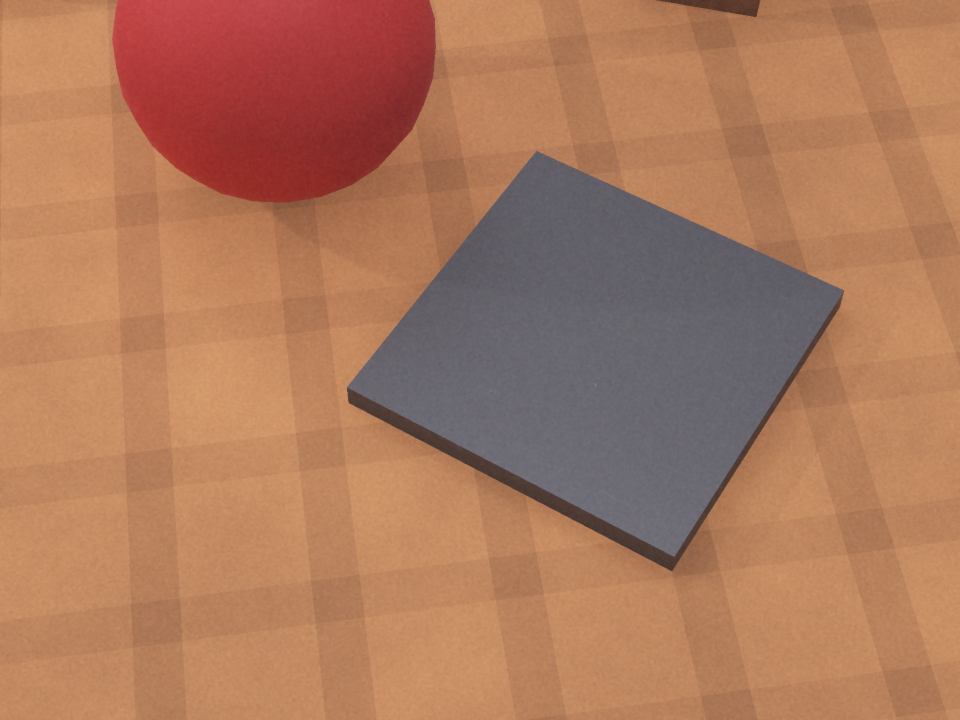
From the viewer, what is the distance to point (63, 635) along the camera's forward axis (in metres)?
0.388

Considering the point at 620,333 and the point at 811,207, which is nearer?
the point at 620,333

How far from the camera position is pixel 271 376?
0.426 meters

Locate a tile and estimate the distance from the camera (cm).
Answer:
(599, 356), 42.2 cm

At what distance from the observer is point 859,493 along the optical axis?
0.407m

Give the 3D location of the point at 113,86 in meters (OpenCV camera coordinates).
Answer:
(-0.094, -0.070, 0.480)

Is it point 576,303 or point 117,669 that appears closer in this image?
point 117,669

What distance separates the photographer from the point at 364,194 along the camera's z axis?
458mm

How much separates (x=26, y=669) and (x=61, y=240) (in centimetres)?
11.4

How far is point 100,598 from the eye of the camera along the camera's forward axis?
0.393m

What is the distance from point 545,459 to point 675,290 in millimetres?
56

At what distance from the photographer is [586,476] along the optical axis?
40.3 centimetres

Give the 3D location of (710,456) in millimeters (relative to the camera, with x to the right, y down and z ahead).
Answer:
(50, 21, 406)

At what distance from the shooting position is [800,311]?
42.9 centimetres

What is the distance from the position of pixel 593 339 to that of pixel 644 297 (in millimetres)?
17

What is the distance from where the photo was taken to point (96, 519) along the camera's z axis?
15.93 inches

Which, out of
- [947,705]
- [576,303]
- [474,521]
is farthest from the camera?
[576,303]

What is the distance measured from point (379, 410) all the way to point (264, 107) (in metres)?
0.071
